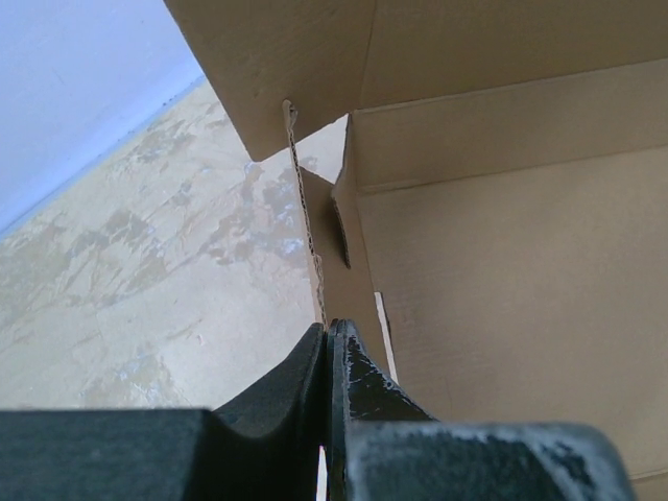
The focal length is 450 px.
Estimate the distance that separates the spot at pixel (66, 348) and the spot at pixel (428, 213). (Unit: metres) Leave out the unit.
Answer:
0.328
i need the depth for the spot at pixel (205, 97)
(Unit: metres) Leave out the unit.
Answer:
0.491
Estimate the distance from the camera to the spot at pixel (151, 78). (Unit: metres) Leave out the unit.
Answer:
0.506
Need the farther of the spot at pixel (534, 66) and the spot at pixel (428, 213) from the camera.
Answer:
spot at pixel (428, 213)
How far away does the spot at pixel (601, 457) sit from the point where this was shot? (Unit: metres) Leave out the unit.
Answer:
0.032
